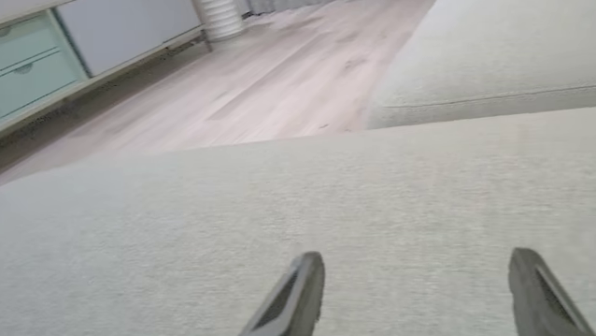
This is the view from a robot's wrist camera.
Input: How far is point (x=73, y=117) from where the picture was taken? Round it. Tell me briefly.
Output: From the viewpoint of this photo, point (x=73, y=117) is 261 cm away.
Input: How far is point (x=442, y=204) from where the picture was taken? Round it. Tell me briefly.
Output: From the viewpoint of this photo, point (x=442, y=204) is 25 cm away.
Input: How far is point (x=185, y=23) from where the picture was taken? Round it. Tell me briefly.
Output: From the viewpoint of this photo, point (x=185, y=23) is 300 cm away.
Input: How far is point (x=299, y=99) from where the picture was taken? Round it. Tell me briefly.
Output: From the viewpoint of this photo, point (x=299, y=99) is 184 cm away.
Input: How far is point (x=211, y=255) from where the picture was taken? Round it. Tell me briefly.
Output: From the viewpoint of this photo, point (x=211, y=255) is 29 cm away.
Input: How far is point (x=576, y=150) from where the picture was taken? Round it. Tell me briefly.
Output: From the viewpoint of this photo, point (x=576, y=150) is 26 cm away.
